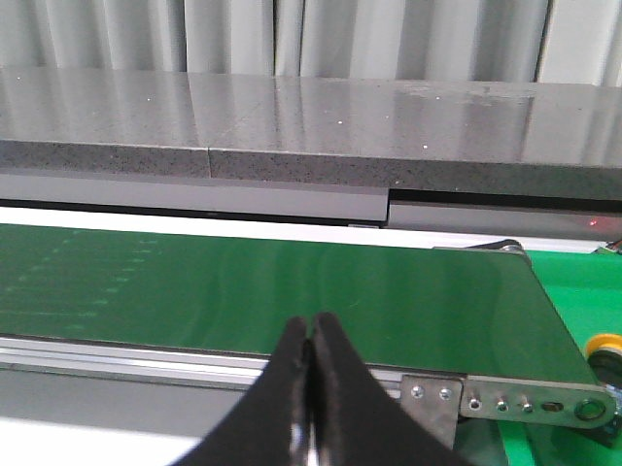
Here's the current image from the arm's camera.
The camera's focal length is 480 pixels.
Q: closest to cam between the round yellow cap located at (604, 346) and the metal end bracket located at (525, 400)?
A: metal end bracket
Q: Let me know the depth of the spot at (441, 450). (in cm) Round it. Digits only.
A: 6
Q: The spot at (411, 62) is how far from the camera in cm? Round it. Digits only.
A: 112
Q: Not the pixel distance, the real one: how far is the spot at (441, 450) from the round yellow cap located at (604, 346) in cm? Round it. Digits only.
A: 36
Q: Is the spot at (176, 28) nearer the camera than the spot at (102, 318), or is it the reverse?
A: spot at (102, 318)
